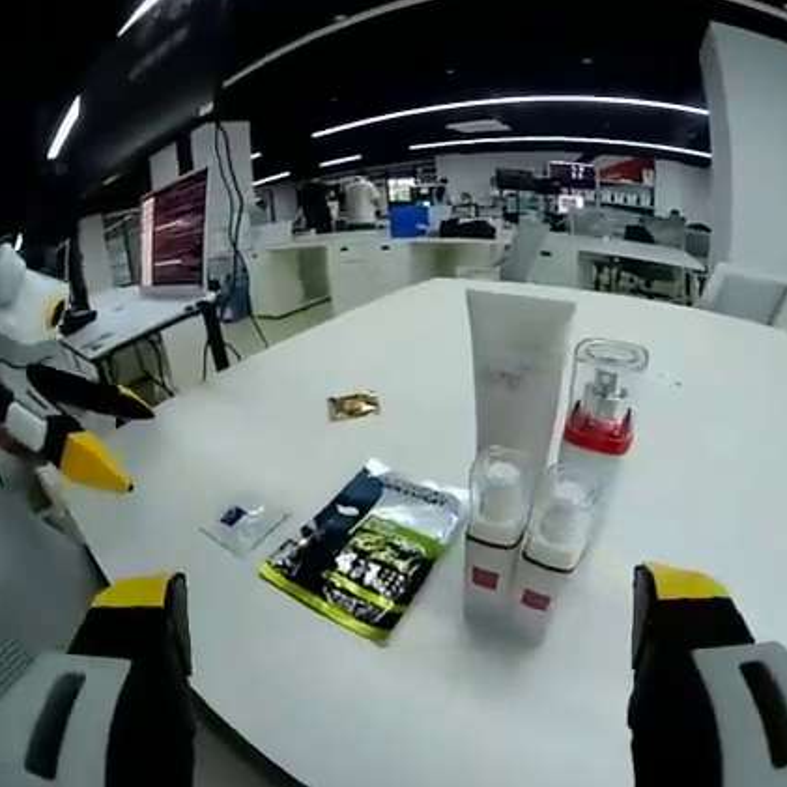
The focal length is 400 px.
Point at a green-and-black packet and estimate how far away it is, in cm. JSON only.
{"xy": [369, 552], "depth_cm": 28.4}
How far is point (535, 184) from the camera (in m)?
4.787
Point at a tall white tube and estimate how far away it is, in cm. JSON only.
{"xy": [518, 372], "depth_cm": 21.0}
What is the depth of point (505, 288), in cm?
108.3
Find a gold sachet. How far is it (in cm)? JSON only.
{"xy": [354, 404], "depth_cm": 50.6}
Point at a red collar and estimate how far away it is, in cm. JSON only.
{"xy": [602, 419], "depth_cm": 18.3}
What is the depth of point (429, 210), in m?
2.780
